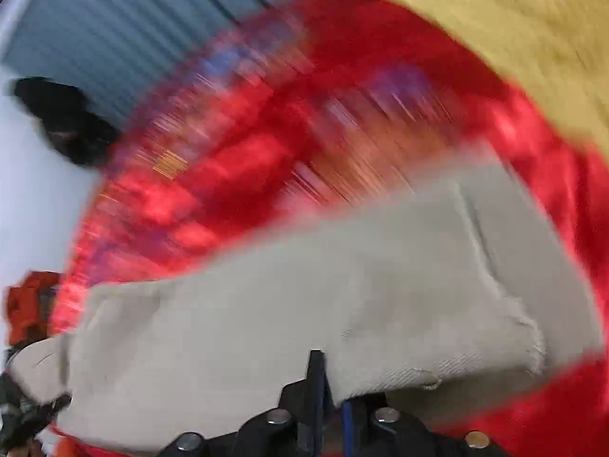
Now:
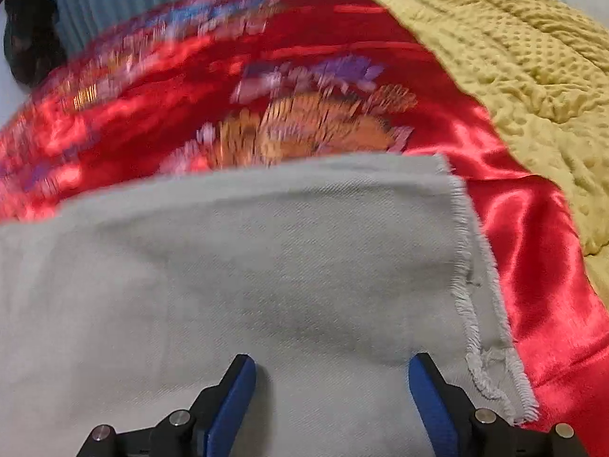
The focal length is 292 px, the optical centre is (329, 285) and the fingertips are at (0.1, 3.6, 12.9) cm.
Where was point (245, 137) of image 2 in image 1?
[336, 167]
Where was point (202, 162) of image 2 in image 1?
[311, 196]
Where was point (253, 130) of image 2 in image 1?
[340, 159]
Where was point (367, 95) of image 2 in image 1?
[420, 102]
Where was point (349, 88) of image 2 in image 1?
[403, 99]
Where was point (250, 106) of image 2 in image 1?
[327, 138]
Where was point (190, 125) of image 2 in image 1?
[283, 167]
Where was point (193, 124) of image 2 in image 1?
[286, 166]
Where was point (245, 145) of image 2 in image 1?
[340, 174]
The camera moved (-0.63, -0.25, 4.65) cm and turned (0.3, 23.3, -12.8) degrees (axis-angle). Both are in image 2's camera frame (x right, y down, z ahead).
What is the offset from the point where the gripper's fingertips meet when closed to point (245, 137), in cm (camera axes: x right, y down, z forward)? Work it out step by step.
In image 1: (336, 167)
Lens distortion: too large to triangulate
Depth by eye ~ 17.9 cm
Right of the camera ~ -5.8 cm
Down from the camera ~ -10.3 cm
Offset = (right, down, depth) - fingertips = (-5.8, -10.3, 17.9) - (0.1, 3.6, 12.9) = (-5.9, -13.9, 5.0) cm
Would the fingertips close on that exact spot? no
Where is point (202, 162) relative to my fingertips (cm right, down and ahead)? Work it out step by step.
In image 1: (311, 196)
Lens distortion: too large to triangulate
Depth by eye ~ 17.3 cm
Right of the camera ~ -8.6 cm
Down from the camera ~ -8.4 cm
Offset = (right, down, depth) - fingertips = (-8.6, -8.4, 17.3) - (0.1, 3.6, 12.9) = (-8.7, -12.0, 4.4) cm
Would the fingertips close on that exact spot? no
